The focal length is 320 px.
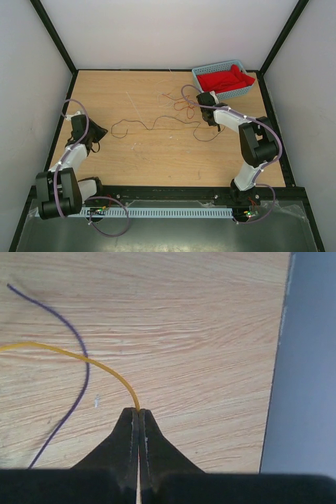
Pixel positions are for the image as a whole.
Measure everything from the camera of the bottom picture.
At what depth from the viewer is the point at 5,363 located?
0.179m

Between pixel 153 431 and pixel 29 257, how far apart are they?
0.129 m

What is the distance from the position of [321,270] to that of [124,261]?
0.282 m

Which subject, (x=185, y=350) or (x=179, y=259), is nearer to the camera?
(x=179, y=259)

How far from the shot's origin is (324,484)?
0.035m

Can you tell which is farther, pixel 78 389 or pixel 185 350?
pixel 185 350

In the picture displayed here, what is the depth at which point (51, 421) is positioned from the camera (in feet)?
0.676

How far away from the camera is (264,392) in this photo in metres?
0.375

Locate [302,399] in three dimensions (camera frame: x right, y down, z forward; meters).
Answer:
(0.180, 0.029, 0.436)

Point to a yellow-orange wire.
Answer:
[50,348]

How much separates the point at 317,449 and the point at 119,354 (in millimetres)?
329

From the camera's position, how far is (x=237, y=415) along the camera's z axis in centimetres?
34.9

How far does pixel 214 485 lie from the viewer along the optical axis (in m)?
0.034

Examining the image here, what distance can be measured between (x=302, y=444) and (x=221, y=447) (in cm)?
16.6

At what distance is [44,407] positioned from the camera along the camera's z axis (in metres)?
0.201

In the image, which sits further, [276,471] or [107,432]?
[276,471]

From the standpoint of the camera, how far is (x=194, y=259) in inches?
10.09

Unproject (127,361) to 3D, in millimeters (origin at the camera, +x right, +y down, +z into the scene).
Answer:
(-30, -12, 236)
